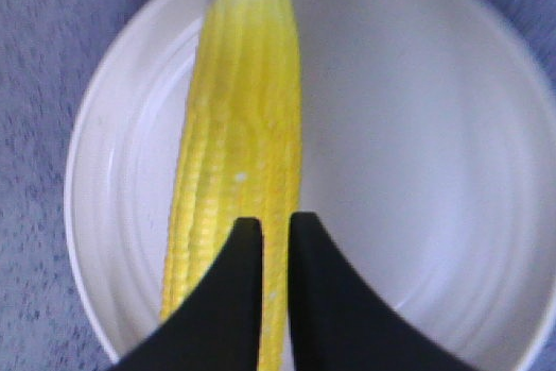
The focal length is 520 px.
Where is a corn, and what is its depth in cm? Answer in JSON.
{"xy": [239, 162], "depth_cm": 18.0}
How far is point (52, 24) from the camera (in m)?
0.26
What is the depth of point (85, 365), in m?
0.24
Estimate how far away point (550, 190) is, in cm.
18.3
